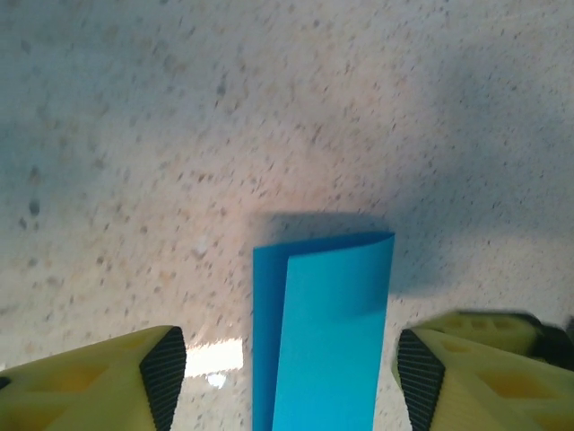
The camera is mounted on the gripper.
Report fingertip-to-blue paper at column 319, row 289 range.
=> 9.2 cm.
